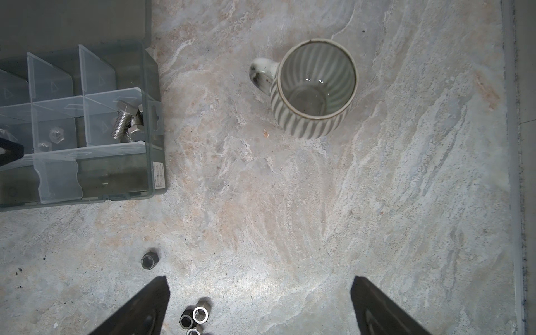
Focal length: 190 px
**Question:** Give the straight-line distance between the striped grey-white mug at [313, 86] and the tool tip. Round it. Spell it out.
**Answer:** Twenty-five centimetres.

